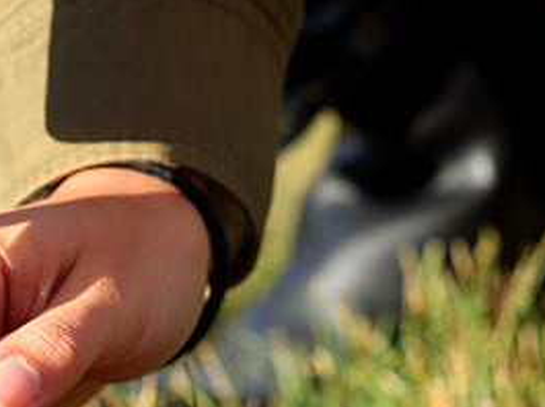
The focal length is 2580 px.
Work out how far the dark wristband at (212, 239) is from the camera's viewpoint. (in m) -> Roughly 0.692 m from the viewpoint.
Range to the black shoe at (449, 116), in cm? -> The camera is 104.3 cm from the black shoe at (449, 116).
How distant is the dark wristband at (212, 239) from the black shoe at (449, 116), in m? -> roughly 0.362 m
